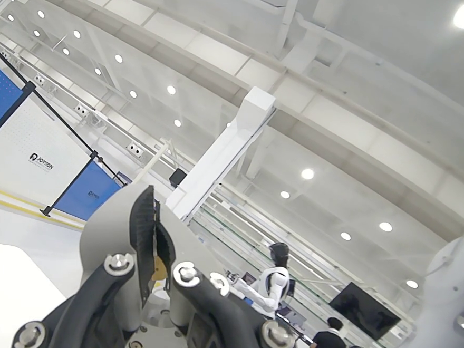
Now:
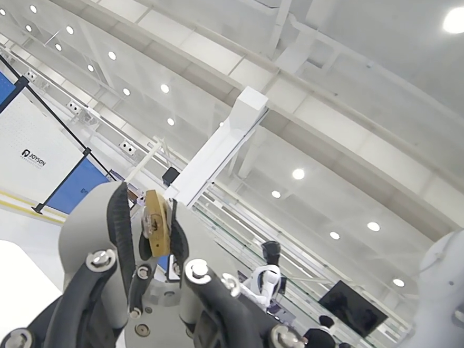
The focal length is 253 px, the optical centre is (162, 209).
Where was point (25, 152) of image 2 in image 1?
[32, 156]
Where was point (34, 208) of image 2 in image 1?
[42, 211]
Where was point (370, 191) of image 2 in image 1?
[382, 190]
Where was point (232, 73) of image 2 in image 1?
[238, 73]
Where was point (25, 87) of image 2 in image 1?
[32, 92]
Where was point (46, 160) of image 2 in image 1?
[53, 163]
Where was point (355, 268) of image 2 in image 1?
[367, 270]
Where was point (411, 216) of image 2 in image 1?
[424, 216]
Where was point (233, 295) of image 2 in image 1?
moved
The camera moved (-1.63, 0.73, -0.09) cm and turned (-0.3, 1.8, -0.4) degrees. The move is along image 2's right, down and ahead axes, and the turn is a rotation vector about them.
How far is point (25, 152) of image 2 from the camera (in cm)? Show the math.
In image 1: (32, 156)
Lens distortion: small
Without the rotation = (32, 156) rotated by (0.3, -1.8, 0.4) degrees = (22, 153)
Disparity in x = 22 - 25 = -3 px, too small to triangulate
Depth by eye ≈ 274.1 cm
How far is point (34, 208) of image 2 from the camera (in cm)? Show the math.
In image 1: (42, 211)
Lens distortion: small
Without the rotation = (42, 211) rotated by (0.3, -1.8, 0.4) degrees = (32, 209)
Disparity in x = 32 - 34 = -2 px, too small to triangulate
Depth by eye ≈ 336.2 cm
